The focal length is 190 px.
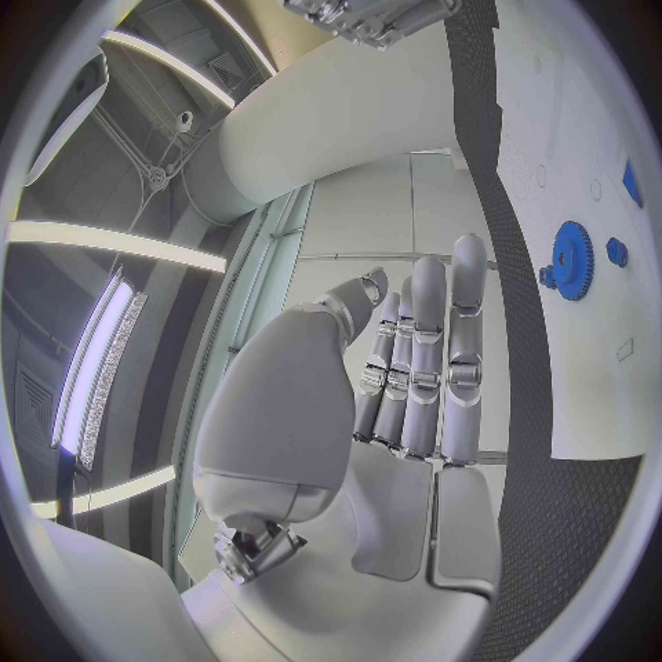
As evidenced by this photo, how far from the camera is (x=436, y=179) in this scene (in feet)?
3.932

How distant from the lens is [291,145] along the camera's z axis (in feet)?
3.478

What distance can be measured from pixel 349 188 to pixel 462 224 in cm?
97.3

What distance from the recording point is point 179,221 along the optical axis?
1.273 meters

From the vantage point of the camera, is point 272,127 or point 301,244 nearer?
point 272,127

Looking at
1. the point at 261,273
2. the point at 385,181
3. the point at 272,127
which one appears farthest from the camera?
the point at 261,273

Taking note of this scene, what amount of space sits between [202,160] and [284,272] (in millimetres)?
1167

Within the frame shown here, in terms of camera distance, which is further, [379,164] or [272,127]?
[379,164]

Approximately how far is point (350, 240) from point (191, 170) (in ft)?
5.196

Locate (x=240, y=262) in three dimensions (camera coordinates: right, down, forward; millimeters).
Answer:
(-937, -558, 1685)

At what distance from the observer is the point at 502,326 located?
80.1 cm

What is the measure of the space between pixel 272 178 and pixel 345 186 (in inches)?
25.32

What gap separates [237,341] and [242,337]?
0.050m

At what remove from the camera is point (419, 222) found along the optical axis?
3.725ft

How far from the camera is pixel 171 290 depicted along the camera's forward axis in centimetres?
125.5

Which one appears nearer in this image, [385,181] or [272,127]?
[272,127]

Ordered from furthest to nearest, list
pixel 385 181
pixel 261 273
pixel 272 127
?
pixel 261 273
pixel 385 181
pixel 272 127

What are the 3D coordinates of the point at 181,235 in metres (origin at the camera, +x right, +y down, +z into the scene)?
(-1.422, -0.724, 1.308)

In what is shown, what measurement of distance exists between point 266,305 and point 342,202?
1009 millimetres

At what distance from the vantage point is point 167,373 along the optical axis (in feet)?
3.798

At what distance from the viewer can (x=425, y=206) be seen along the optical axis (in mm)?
1158

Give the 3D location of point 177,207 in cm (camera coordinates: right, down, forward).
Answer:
(-147.8, -94.0, 124.3)

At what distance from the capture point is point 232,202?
144.7cm
